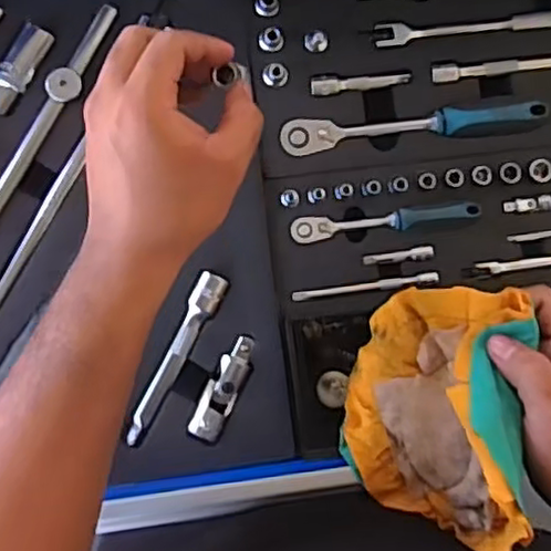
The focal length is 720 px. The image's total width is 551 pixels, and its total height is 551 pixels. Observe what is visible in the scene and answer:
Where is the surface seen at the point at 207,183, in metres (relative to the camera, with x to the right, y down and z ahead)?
(-0.035, -0.048, 0.363)

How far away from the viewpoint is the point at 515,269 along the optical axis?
511 millimetres

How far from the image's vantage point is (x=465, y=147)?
503 mm

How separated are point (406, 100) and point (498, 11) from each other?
9.7cm

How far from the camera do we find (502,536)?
422mm

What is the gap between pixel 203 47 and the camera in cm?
37.7

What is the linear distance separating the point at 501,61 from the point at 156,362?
0.323m

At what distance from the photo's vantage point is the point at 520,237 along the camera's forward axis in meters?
0.514

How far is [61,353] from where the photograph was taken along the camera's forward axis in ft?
1.175

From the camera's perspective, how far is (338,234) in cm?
50.3

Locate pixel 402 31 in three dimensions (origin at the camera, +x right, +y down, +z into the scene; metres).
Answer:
(0.092, -0.177, 0.502)

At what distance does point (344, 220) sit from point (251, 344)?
0.347 feet

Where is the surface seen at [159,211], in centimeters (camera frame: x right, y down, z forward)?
(-5.8, -3.3, 36.0)

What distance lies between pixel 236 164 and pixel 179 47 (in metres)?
0.069

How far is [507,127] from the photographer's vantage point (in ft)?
1.654

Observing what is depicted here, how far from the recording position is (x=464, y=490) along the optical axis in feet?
1.457

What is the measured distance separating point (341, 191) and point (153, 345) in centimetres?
16.5

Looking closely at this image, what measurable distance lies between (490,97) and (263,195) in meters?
0.178

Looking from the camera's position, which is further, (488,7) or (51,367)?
(488,7)
